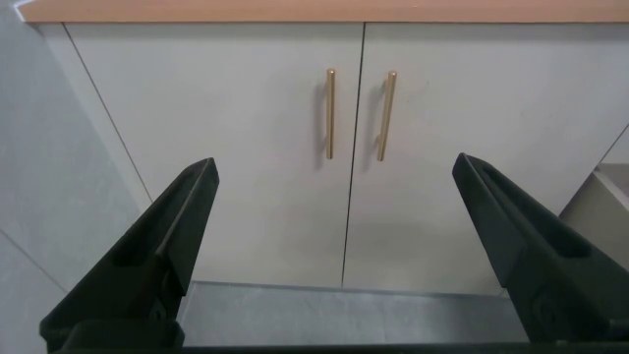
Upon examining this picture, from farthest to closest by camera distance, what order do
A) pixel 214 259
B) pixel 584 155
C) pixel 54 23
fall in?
1. pixel 214 259
2. pixel 584 155
3. pixel 54 23

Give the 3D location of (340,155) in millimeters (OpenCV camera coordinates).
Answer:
(43, -40, 489)

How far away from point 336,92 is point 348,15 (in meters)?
0.097

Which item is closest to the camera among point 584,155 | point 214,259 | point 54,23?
point 54,23

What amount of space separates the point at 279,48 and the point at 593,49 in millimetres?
361

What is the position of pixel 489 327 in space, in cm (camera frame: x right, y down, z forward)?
(44.1, 36.1, 77.8)

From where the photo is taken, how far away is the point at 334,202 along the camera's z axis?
0.562m

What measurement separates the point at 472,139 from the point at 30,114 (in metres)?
0.582

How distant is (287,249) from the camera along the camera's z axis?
67.0cm

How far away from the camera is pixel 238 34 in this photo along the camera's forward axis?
0.375m

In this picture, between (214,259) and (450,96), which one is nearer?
(450,96)

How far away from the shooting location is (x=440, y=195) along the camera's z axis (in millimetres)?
531

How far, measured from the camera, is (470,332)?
0.773 meters

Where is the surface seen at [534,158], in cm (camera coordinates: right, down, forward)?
(32.9, -3.5, 46.6)

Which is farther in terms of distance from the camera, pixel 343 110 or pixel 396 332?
pixel 396 332

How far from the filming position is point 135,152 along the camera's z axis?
518mm

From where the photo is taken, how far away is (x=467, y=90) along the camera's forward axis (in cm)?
40.2

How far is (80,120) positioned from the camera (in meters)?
0.464

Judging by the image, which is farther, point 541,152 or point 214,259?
point 214,259

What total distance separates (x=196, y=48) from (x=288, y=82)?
0.120 m

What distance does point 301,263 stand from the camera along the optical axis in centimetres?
70.2

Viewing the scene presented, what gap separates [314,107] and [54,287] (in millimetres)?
439

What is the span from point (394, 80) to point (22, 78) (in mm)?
450
